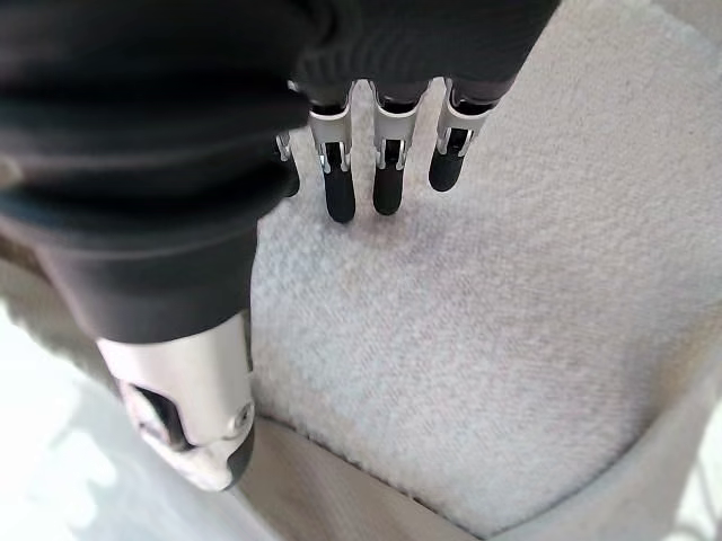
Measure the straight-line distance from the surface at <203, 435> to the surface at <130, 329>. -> About 0.030 metres
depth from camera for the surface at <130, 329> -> About 0.060 metres
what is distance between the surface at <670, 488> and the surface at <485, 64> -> About 0.210 metres
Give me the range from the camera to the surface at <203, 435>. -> About 0.076 metres
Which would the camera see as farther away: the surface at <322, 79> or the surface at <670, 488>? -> The surface at <670, 488>
